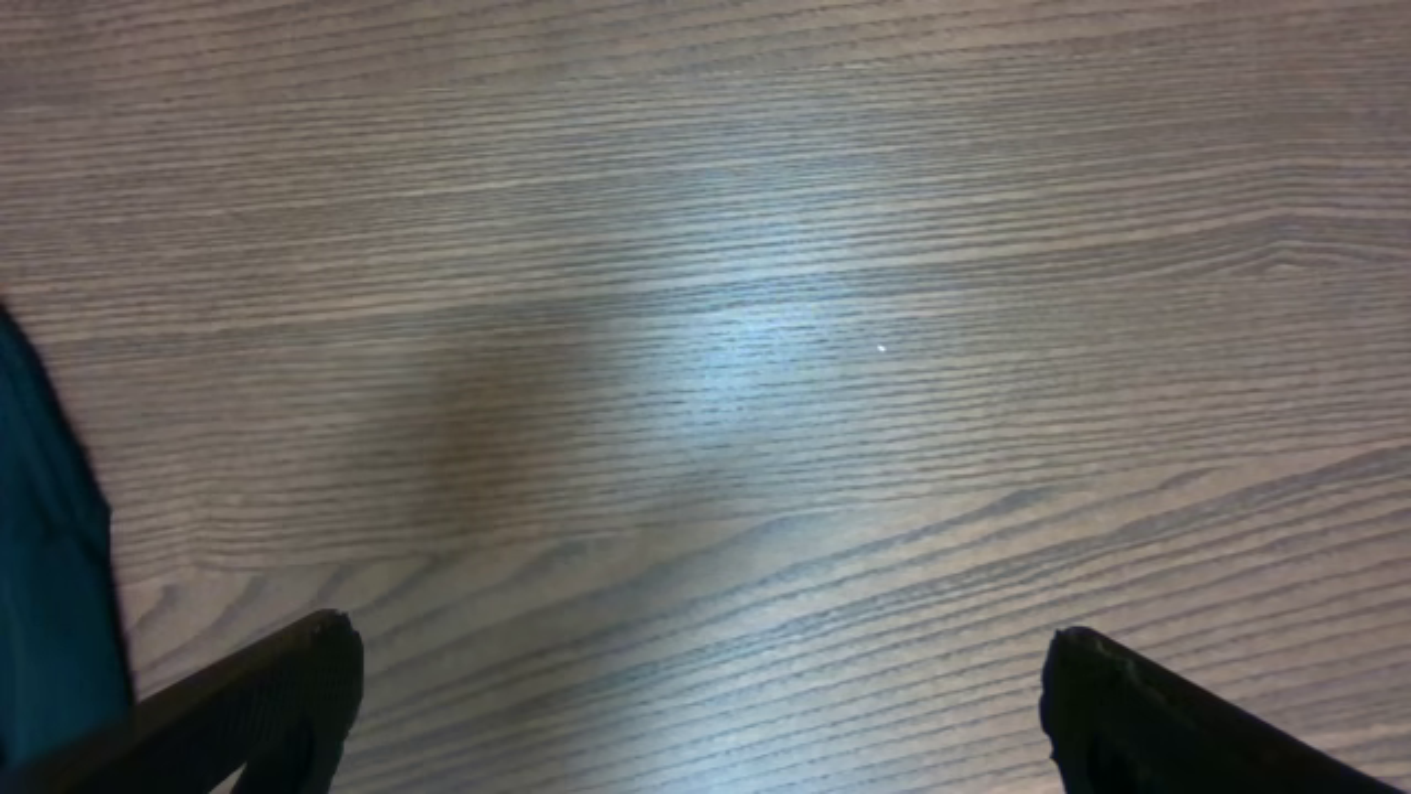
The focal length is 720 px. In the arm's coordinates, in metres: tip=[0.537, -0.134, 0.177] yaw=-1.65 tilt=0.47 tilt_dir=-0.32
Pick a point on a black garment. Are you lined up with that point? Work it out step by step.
Black garment: pixel (67, 693)
Going straight down, the gripper lands at: (651, 484)
Gap right in the picture ~ -0.205 m
Gap up in the picture ~ -0.072 m
Picture right, in the arm's axes = (cos(yaw), sin(yaw)) = (cos(-1.65), sin(-1.65)) = (-0.079, -0.997)
Picture up, in the arm's axes = (-sin(yaw), cos(yaw)) = (0.997, -0.079)
Move = gap right * picture right + gap up * picture up = -0.205 * (-0.079, -0.997) + (-0.072) * (0.997, -0.079) = (-0.056, 0.210) m
New position = tip + move = (0.537, -0.134) + (-0.056, 0.210) = (0.481, 0.076) m
Distance to move = sqrt((-0.056)**2 + 0.210**2) = 0.217 m
Lined up (within 0.02 m)? 0.217 >= 0.02, so no
